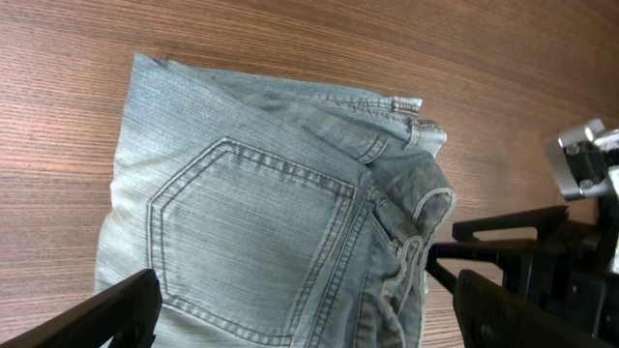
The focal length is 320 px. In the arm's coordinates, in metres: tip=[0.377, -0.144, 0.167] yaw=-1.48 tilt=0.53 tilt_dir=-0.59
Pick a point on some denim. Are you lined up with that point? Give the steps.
Denim: pixel (284, 197)
Spot straight below the gripper: (235, 203)
Offset right in the image ≈ 0.040 m
Offset up in the image ≈ 0.004 m
Image right, in the arm's axes = (cos(yaw), sin(yaw)) = (cos(-1.48), sin(-1.48)) = (0.091, -0.996)
Image up, in the arm's axes = (-sin(yaw), cos(yaw)) = (0.996, 0.091)
Move = offset right * image right + offset up * image up = 0.040 * (0.091, -0.996) + 0.004 * (0.996, 0.091) = (0.008, -0.039) m
New position = tip + move = (0.377, -0.144) + (0.008, -0.039) = (0.385, -0.183) m
Distance to move = sqrt(0.008^2 + (-0.039)^2) = 0.040 m
Lined up (within 0.02 m)? 0.040 >= 0.02, so no
